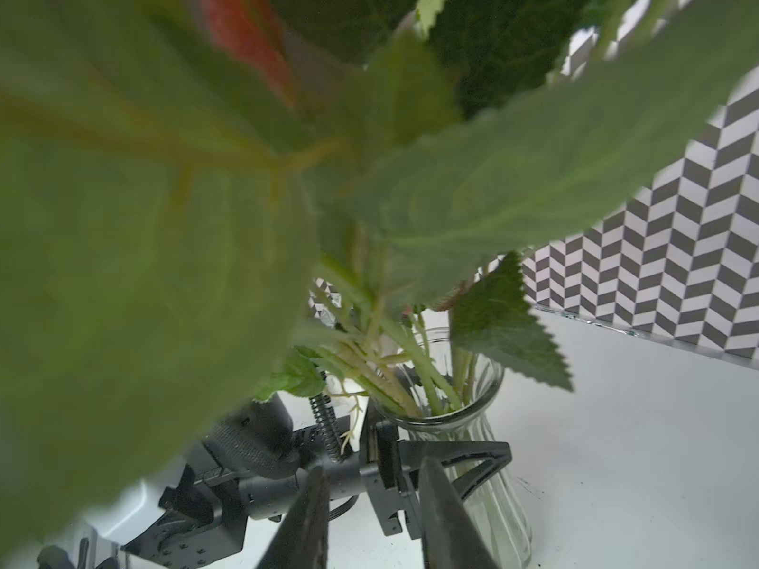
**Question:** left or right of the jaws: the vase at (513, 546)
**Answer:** right

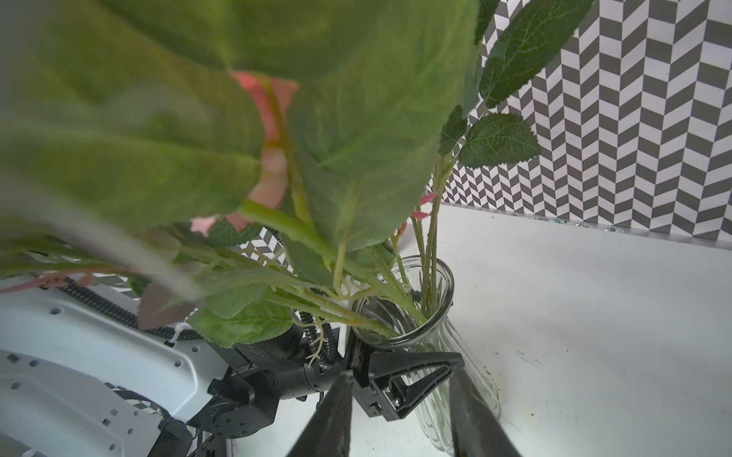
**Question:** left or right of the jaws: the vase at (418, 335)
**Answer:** right

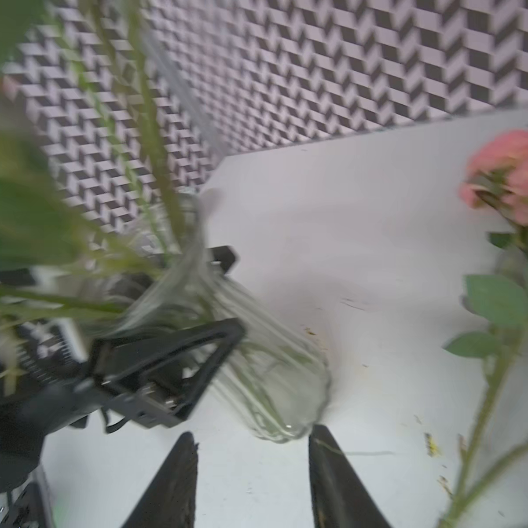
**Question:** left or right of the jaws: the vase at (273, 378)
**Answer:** right

